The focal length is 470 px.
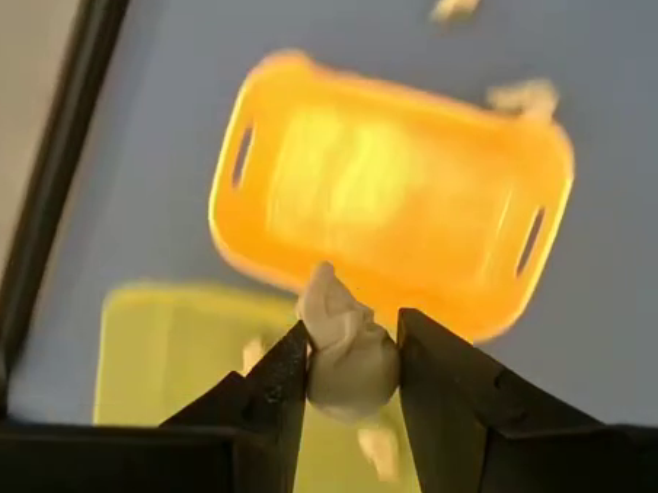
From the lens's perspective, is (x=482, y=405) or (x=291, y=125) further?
(x=291, y=125)

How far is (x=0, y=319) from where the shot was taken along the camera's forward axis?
31.6 centimetres

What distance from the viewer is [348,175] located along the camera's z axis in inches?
10.88

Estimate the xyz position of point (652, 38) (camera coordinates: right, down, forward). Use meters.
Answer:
(0.162, -0.105, 0.250)

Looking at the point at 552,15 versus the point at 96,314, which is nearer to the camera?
the point at 552,15

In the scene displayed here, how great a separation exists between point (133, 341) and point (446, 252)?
0.616 ft

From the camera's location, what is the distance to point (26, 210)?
0.304 meters

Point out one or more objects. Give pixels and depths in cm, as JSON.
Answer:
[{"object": "green tray", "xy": [185, 357], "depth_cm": 30.3}, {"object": "orange tray", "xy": [393, 191], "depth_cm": 27.3}, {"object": "small cream-white trinket", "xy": [341, 349], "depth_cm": 9.1}]

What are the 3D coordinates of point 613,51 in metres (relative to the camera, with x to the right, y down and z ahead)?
(0.145, -0.100, 0.253)

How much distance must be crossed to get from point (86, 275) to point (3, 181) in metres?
1.086

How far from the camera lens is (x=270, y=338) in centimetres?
29.2

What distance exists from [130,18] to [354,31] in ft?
0.483

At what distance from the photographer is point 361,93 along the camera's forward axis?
0.248 m

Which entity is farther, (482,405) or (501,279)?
(501,279)

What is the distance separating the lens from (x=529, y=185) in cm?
25.0

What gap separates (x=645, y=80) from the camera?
25.2 centimetres

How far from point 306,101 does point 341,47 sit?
0.041 metres

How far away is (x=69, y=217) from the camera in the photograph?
31.4cm
